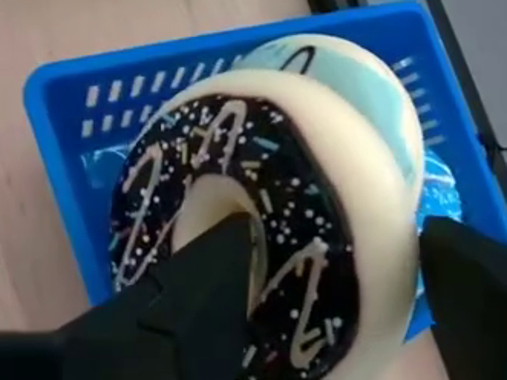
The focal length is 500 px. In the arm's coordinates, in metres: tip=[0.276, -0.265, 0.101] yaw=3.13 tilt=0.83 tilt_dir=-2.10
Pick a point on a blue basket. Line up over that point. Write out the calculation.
Blue basket: at (63, 98)
Going straight down, the gripper lands at: (334, 229)
Error right in the image ≈ -0.055 m
Error up in the image ≈ 0.041 m
Image right, in the arm's axes = (cos(yaw), sin(yaw)) = (cos(3.13), sin(3.13)) = (-1.000, 0.012)
Image up, in the arm's axes = (-sin(yaw), cos(yaw)) = (-0.012, -1.000)
Move = error right × image right + error up × image up = -0.055 × (-1.000, 0.012) + 0.041 × (-0.012, -1.000) = (0.055, -0.042) m
New position = tip + move = (0.276, -0.265) + (0.055, -0.042) = (0.331, -0.307) m
Distance to move = √(0.055² + (-0.042)²) = 0.069 m
Lined up before the move (within 0.02 m)? 0.069 ≥ 0.02, so no
